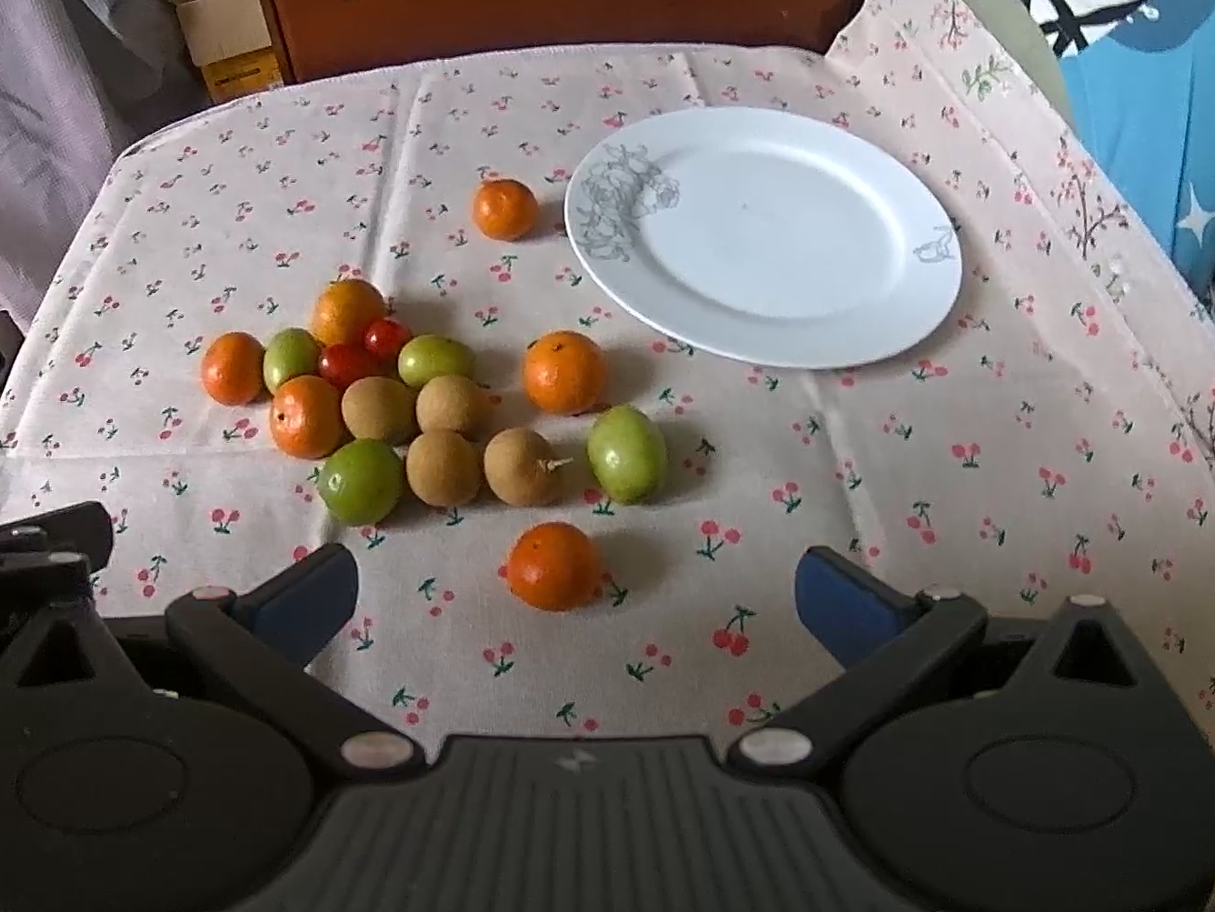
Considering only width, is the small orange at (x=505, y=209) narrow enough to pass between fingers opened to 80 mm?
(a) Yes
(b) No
a
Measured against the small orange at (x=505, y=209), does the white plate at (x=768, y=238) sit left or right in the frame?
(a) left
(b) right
b
